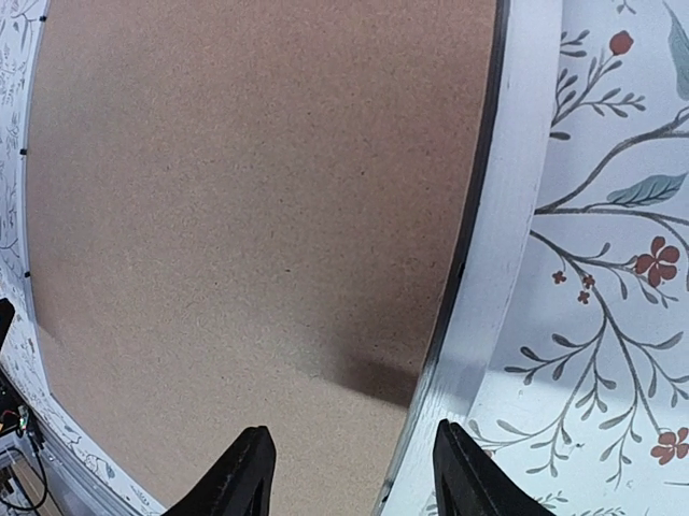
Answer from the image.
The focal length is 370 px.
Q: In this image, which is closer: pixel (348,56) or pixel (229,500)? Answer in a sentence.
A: I'd say pixel (229,500).
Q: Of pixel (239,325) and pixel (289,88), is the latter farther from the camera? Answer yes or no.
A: no
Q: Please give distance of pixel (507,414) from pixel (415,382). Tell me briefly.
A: Looks like 4.0 cm.
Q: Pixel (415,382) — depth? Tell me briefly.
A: 10.6 cm, roughly.
